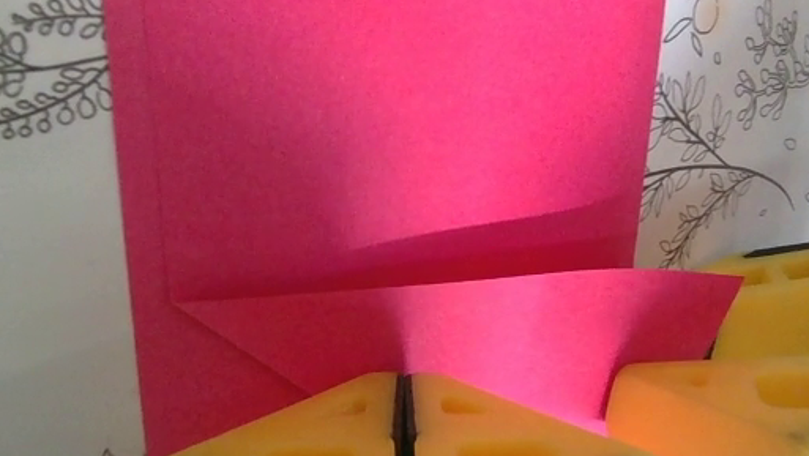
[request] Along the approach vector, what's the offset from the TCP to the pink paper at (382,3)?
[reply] approx. 0.017 metres
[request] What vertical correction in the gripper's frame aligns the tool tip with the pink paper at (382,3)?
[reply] up 0.056 metres
